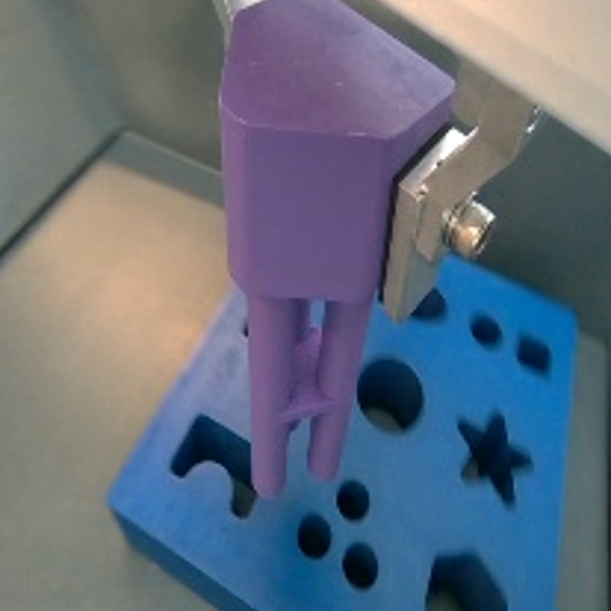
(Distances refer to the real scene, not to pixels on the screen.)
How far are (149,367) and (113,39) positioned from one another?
10.28 inches

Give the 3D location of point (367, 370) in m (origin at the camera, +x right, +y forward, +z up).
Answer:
(0.041, 0.304, -0.032)

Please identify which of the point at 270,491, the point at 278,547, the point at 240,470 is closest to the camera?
the point at 270,491

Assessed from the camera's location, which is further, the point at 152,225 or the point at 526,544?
the point at 152,225

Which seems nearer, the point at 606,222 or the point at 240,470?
the point at 240,470

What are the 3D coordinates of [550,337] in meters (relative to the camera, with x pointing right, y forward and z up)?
(0.171, 0.316, -0.017)

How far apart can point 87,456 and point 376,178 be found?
10.96 inches

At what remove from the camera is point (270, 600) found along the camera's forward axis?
0.225m

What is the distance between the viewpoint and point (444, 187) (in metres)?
0.104

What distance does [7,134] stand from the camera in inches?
15.99

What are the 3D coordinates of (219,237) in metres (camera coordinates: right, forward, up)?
(-0.077, 0.417, 0.046)

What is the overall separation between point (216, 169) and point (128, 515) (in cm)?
28.6

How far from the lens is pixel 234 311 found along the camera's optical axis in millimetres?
312

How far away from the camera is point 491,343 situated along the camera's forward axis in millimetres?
326

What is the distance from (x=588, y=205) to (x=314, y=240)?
314mm

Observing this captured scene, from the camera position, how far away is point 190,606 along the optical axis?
0.267 meters

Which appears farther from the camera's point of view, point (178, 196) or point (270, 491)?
point (178, 196)

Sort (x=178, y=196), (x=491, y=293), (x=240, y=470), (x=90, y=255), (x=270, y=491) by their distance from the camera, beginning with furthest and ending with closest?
(x=178, y=196) → (x=90, y=255) → (x=491, y=293) → (x=240, y=470) → (x=270, y=491)

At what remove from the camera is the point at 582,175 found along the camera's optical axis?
13.28 inches

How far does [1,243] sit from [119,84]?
0.166m

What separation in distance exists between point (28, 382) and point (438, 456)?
11.32 inches

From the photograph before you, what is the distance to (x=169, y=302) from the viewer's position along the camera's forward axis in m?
0.378

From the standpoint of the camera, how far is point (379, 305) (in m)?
0.322
